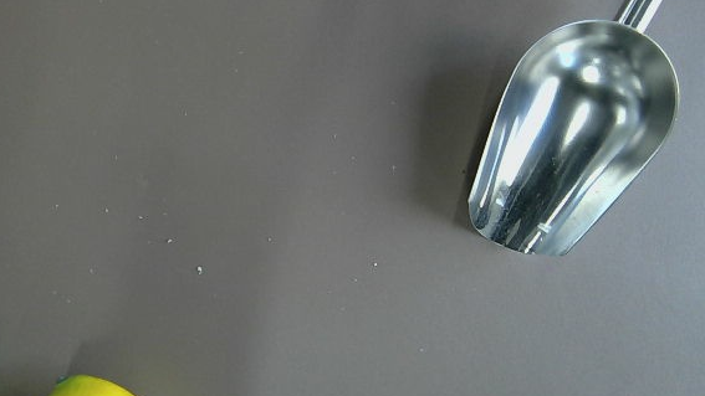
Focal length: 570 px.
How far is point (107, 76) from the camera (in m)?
0.382
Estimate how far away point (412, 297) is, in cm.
37.3
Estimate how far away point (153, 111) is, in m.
0.380
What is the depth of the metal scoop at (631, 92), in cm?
33.4
